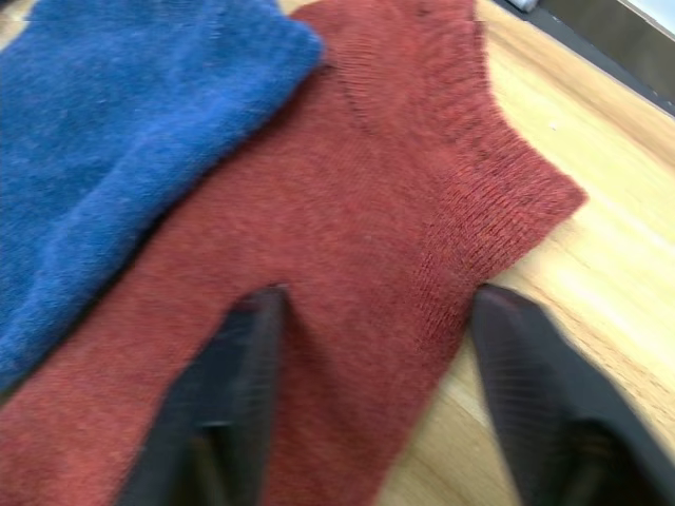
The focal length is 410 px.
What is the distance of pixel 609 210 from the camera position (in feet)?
0.359

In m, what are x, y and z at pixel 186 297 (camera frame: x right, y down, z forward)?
(-0.036, 0.011, 0.096)

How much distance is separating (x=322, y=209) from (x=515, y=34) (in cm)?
7.9

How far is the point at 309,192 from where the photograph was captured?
0.102 metres

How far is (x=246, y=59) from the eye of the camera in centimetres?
10.4

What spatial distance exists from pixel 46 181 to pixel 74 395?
0.054 meters

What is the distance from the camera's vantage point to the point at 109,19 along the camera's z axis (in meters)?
0.122

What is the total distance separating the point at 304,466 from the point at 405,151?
3.10 inches

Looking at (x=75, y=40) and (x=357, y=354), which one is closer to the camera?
(x=357, y=354)

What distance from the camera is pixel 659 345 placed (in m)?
0.102

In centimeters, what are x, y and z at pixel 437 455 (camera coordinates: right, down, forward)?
(2.2, 4.6, 9.2)

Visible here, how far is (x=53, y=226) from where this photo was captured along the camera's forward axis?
103 millimetres

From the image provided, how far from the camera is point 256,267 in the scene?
0.100 metres

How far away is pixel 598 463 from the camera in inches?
2.37

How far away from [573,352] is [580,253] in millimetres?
46

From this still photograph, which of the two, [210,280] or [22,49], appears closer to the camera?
[210,280]

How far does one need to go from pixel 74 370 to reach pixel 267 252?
0.172ft

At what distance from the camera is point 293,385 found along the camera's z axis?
0.093 m

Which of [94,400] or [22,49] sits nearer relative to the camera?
[94,400]

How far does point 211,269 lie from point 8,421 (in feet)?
0.183

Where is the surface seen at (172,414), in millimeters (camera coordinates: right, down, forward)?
(-25, 25, 61)
